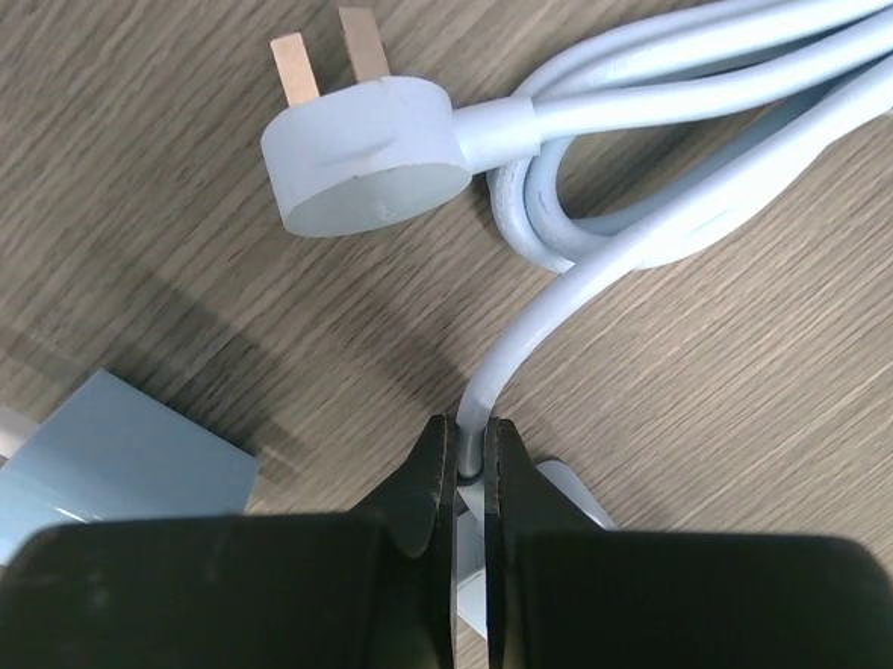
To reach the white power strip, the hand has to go left.
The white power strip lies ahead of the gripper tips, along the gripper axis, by 0.6 centimetres.
